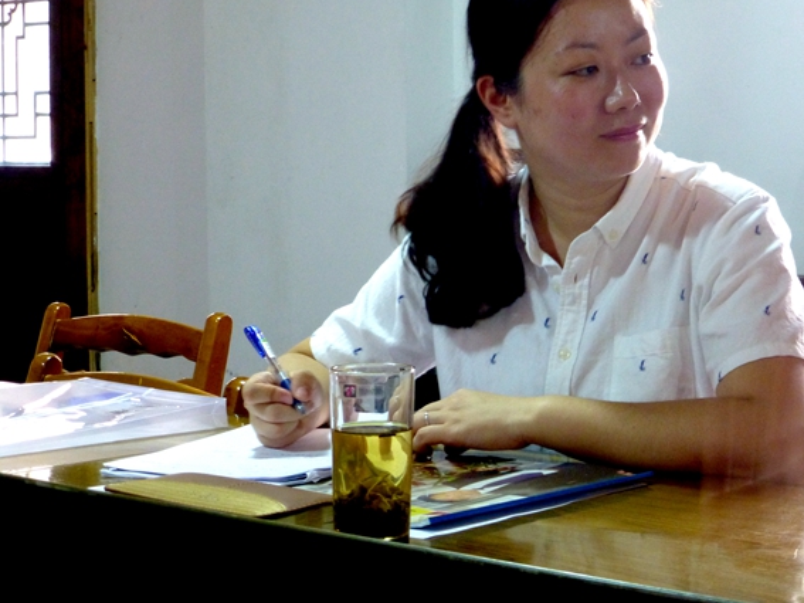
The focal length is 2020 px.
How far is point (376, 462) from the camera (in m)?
1.546
